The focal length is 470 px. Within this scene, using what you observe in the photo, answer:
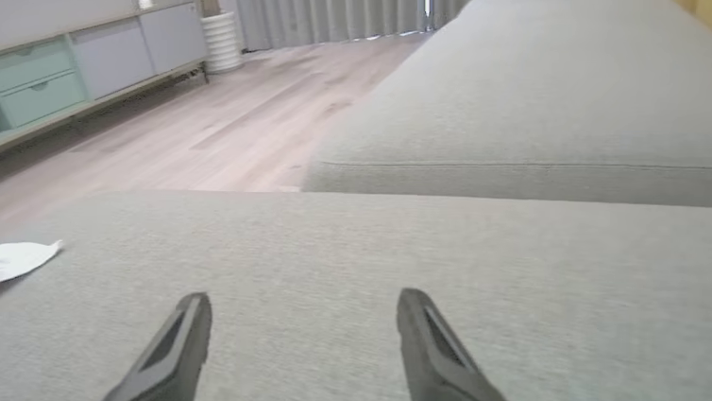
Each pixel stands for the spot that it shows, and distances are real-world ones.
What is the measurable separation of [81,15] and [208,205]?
2.769m

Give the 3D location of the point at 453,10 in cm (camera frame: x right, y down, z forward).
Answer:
(65.9, -129.0, 352.9)

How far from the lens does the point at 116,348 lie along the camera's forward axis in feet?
0.758

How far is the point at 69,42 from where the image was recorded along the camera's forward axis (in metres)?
2.159

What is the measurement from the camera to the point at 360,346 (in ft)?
0.692

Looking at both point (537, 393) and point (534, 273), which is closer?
point (537, 393)

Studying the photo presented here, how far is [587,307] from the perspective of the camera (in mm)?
221

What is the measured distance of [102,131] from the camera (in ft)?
7.864

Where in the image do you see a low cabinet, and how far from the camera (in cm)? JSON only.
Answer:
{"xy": [3, 93], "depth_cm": 188.6}

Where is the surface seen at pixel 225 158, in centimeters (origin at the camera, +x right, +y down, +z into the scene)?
(-47.9, -15.5, 170.4)

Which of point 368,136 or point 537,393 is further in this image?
point 368,136

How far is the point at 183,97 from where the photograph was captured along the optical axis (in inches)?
112.23

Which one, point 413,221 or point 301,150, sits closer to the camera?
point 413,221

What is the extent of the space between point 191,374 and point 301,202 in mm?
319

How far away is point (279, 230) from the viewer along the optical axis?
13.50 inches

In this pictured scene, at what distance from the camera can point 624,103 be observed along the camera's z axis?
0.541 metres

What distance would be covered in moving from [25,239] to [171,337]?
416 mm

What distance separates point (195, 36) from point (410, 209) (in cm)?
306.0
